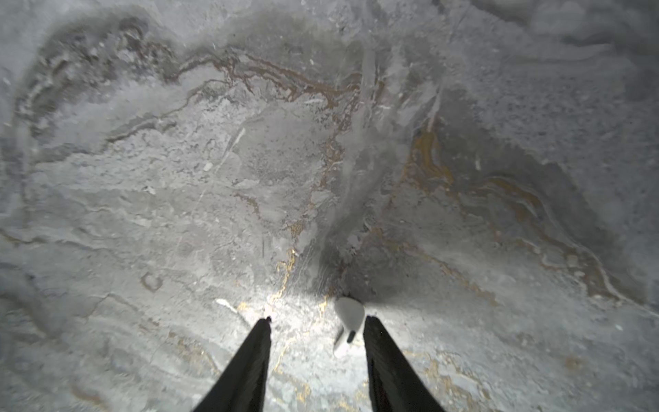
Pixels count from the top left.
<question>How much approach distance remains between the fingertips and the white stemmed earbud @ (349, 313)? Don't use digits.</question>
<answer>two centimetres</answer>
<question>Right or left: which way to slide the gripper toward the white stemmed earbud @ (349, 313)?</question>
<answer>right</answer>
